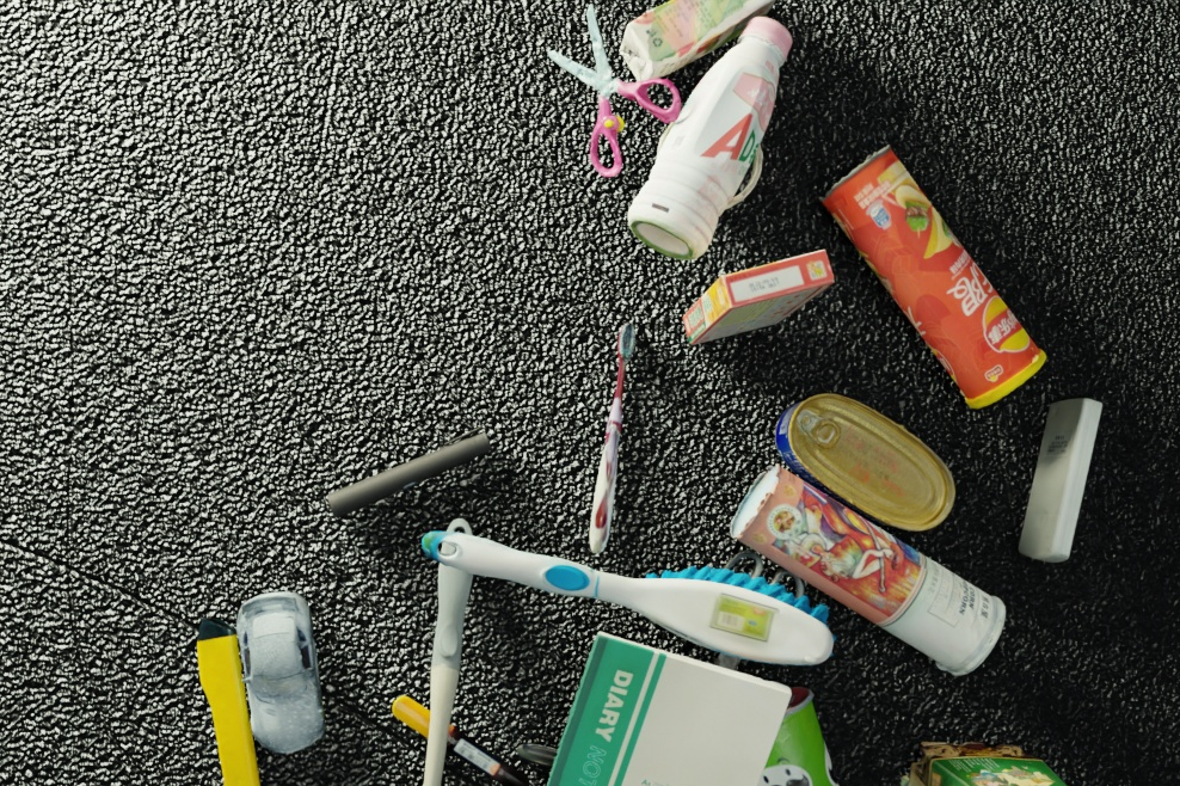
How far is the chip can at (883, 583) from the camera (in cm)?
86.8
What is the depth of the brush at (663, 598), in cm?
82.8
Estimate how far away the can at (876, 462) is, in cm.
88.2
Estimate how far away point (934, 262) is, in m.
0.851
